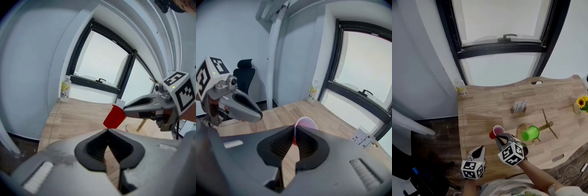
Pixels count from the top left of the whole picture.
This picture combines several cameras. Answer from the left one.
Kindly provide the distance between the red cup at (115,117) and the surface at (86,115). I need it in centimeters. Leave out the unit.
22.6
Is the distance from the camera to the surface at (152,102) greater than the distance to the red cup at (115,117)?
no
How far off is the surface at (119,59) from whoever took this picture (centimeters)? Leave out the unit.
85.4
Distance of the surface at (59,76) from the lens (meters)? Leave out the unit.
0.393
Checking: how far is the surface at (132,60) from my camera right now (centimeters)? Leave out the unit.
82.8
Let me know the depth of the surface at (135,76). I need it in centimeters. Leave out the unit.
109.3
